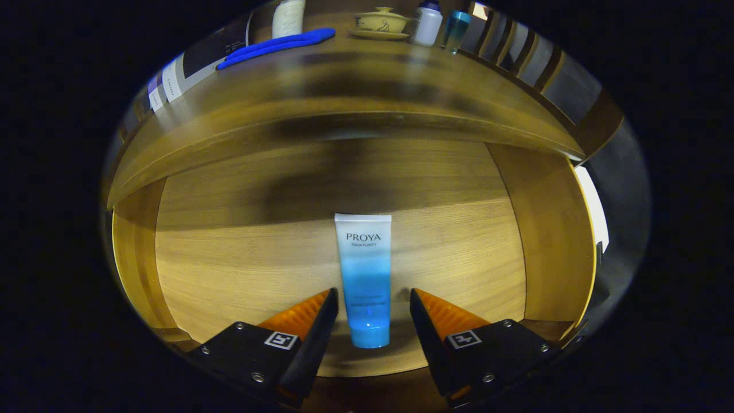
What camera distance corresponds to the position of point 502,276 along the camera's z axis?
0.511 feet

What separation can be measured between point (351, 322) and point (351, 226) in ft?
0.288

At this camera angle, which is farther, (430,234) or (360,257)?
(430,234)

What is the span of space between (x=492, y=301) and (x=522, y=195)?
13.9 cm

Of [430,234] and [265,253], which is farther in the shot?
[430,234]

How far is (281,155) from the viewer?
16.7cm

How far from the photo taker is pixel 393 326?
134 millimetres

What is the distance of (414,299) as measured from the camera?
13.0 cm

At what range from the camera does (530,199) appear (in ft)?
0.500

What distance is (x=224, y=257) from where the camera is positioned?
0.131 m

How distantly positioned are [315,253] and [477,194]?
175 mm

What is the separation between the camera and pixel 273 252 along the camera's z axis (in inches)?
5.54

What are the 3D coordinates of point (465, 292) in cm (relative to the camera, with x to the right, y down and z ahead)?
(8.9, 8.5, 14.8)

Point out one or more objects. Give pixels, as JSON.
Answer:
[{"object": "wooden countertop", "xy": [343, 92]}, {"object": "slatted wooden rail", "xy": [525, 61]}, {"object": "pale box", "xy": [171, 81]}, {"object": "teal bottle", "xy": [457, 28]}, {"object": "white tube", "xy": [288, 18]}, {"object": "white bottle", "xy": [427, 23]}]

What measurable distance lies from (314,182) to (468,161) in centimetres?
17.1

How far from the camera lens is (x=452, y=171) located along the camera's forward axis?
0.605 ft

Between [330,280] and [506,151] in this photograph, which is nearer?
[330,280]

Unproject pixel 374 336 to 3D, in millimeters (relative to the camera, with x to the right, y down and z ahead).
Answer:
(1, 106, 113)
